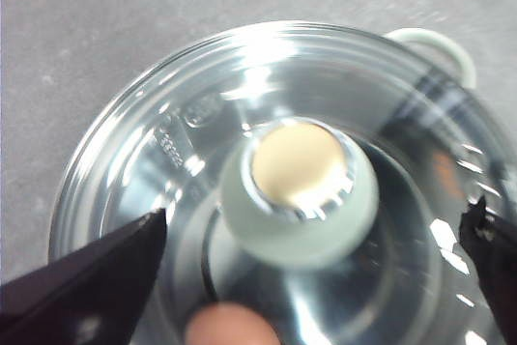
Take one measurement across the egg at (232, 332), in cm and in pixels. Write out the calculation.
Physical span ≈ 5.1 cm
Opposite edges: (186, 332), (274, 332)
Span in pixels = 274 - 186 = 88 px
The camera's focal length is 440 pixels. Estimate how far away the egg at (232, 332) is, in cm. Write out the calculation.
Depth = focal length · physical span / span in pixels = 440 · 5.1 / 88 = 25.5 cm
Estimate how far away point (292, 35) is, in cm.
28.0
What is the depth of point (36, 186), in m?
0.378
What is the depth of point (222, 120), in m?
0.282
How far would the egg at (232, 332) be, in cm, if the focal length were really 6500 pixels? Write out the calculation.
Depth = focal length · physical span / span in pixels = 6500 · 5.1 / 88 = 376.7 cm
